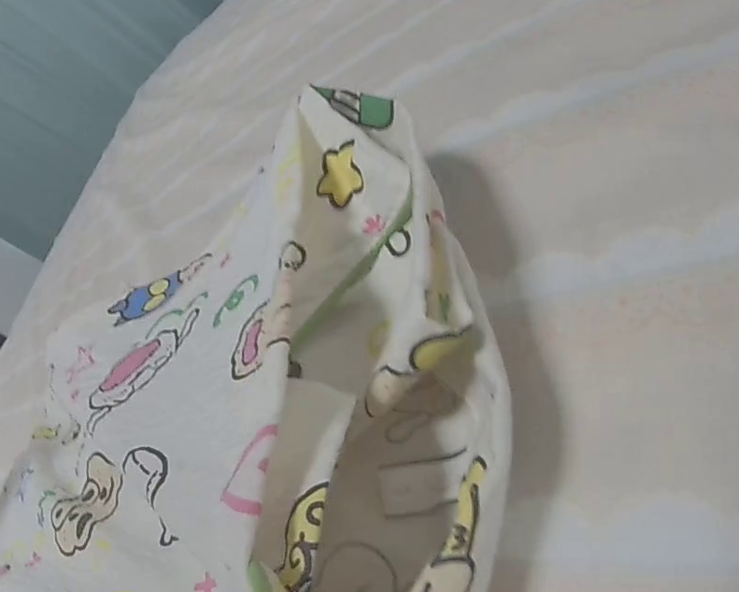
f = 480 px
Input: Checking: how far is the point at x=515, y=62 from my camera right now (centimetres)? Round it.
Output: It's roughly 22cm from the lens.
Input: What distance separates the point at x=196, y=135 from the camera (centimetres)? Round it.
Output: 50cm from the camera.
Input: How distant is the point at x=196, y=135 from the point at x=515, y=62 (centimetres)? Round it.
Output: Roughly 38cm in a straight line.
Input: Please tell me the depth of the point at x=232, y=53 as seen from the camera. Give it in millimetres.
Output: I'd estimate 638mm.
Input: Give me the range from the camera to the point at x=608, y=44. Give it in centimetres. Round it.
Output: Approximately 19cm.
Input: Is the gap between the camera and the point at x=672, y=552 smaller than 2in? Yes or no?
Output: No.
